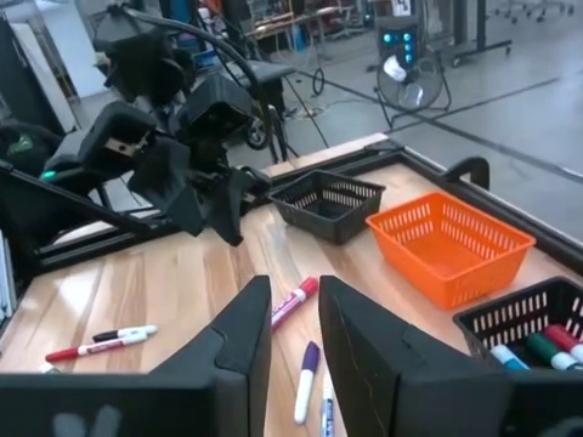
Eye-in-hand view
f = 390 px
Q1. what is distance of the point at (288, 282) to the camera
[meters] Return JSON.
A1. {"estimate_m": 0.529}

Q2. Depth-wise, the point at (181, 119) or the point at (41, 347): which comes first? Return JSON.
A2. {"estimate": "point at (181, 119)"}

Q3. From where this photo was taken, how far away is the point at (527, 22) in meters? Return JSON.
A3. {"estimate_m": 5.049}

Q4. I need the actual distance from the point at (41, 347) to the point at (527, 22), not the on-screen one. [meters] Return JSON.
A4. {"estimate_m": 6.117}

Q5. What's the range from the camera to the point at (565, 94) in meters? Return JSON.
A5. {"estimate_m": 3.114}

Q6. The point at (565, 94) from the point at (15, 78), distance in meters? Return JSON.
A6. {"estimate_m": 4.502}

